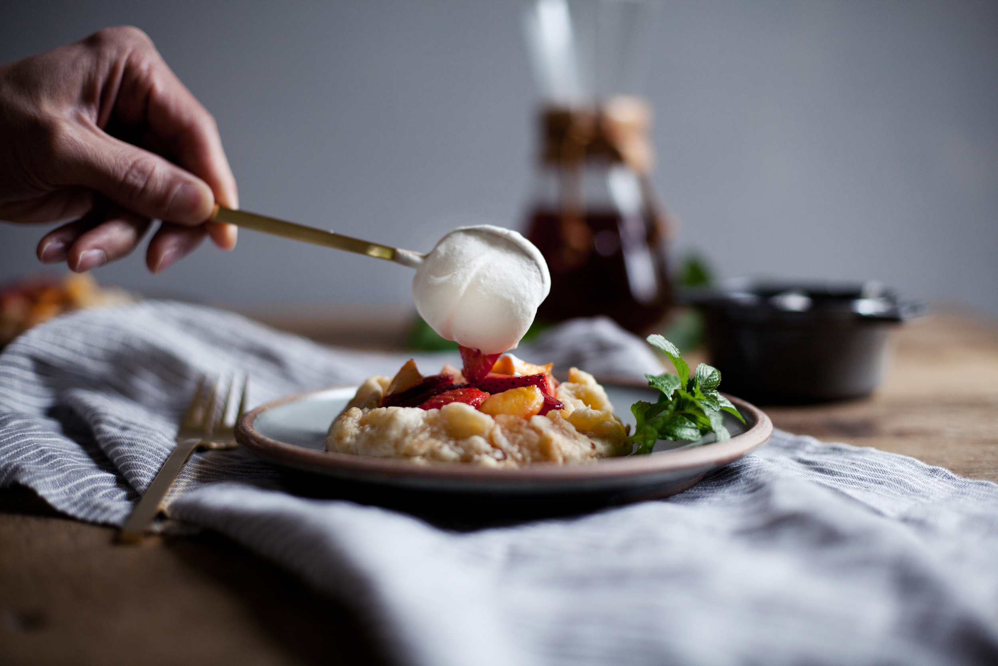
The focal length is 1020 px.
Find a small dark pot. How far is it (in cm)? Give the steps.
Pixel: (800, 337)
Edges: (707, 337), (924, 310)
Size in pixels = √((924 - 707)² + (337 - 310)²) = 219 px
Real size ≈ 12.0 cm
Depth = focal length · real size / size in pixels = 1020 · 12.0 / 219 = 55.9 cm
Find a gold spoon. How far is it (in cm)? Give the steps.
Pixel: (314, 236)
Edges: (212, 212), (422, 262)
Size in pixels = √((422 - 212)² + (262 - 212)²) = 216 px
Real size ≈ 9.5 cm
Depth = focal length · real size / size in pixels = 1020 · 9.5 / 216 = 44.9 cm
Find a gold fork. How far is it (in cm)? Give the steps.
Pixel: (188, 442)
Edges: (124, 542), (246, 378)
Size in pixels = √((246 - 124)² + (542 - 378)²) = 204 px
Real size ≈ 9.1 cm
Depth = focal length · real size / size in pixels = 1020 · 9.1 / 204 = 45.5 cm
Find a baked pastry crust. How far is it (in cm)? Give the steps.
Pixel: (481, 430)
Edges: (328, 433), (625, 430)
Size in pixels = √((625 - 328)² + (433 - 430)²) = 297 px
Real size ≈ 11.2 cm
Depth = focal length · real size / size in pixels = 1020 · 11.2 / 297 = 38.5 cm
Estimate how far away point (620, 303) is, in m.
0.703
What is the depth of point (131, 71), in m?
0.527
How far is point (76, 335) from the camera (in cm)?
54.2
